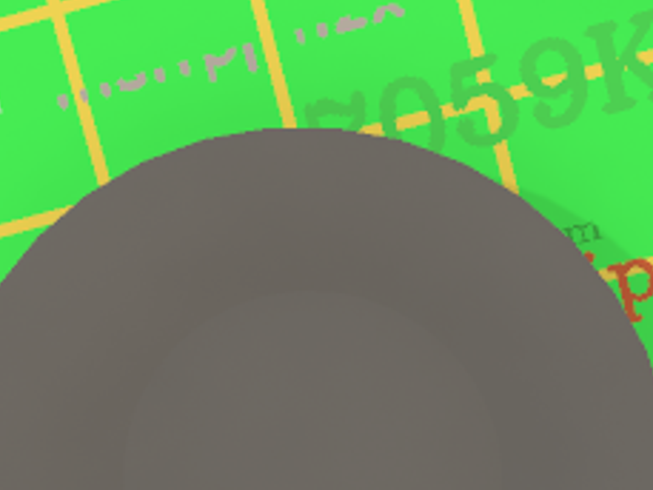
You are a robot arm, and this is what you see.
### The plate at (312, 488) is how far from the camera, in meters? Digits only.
0.194

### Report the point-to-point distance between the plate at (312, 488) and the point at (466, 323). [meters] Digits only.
0.048

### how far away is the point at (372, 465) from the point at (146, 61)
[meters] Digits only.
0.097

